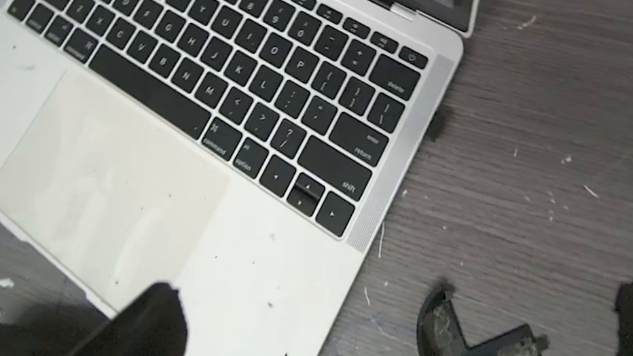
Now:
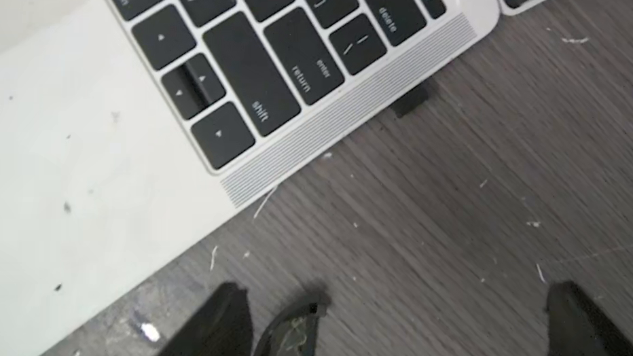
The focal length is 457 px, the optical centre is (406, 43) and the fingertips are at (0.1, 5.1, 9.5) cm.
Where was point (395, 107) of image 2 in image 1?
[429, 137]
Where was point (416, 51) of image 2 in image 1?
[422, 95]
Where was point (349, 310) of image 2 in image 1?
[469, 287]
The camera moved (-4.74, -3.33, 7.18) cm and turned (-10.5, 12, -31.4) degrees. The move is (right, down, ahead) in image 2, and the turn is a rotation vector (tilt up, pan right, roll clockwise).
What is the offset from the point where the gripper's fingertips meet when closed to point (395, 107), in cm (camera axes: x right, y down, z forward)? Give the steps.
Match in image 1: (429, 137)
Lens distortion: small
Corrected for the turn = (429, 137) rotated by (10.5, -12, 31.4) degrees = (307, 29)
Disparity in x = 307 − 395 = -88 px
Pixels from centre = 307 − 406 = -99 px
Depth = (focal length × move right − pixels from centre × move ahead) ÷ disparity = (457 × (-4.74) − (-99) × 7.18) ÷ (-88) = (-2166.18 − (-710.82)) ÷ (-88) = -1455.36 ÷ (-88) = 16.5 cm
Right of the camera = (x − centre x) × depth ÷ focal length = (395 − 406) × 16.5 ÷ 457 = -0.4 cm
Down from the camera = (y − centre y) × depth ÷ focal length = (107 − 43) × 16.5 ÷ 457 = 2.3 cm
Offset = (right, down, depth) − fingertips = (-0.4, 2.3, 16.5) − (0.1, 5.1, 9.5) = (-0.5, -2.8, 7.0) cm
Between the fingers? no
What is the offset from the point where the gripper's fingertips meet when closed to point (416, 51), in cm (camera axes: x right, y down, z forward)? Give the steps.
Match in image 1: (422, 95)
Lens distortion: small
Corrected for the turn = (422, 95) rotated by (10.5, -12, 31.4) degrees = (323, -10)
Disparity in x = 323 − 416 = -93 px
Pixels from centre = 323 − 406 = -83 px
Depth = (focal length × move right − pixels from centre × move ahead) ÷ disparity = (457 × (-4.74) − (-83) × 7.18) ÷ (-93) = (-2166.18 − (-595.94)) ÷ (-93) = -1570.24 ÷ (-93) = 16.9 cm
Right of the camera = (x − centre x) × depth ÷ focal length = (416 − 406) × 16.9 ÷ 457 = 0.4 cm
Down from the camera = (y − centre y) × depth ÷ focal length = (51 − 43) × 16.9 ÷ 457 = 0.3 cm
Offset = (right, down, depth) − fingertips = (0.4, 0.3, 16.9) − (0.1, 5.1, 9.5) = (0.3, -4.8, 7.4) cm
Between the fingers? no
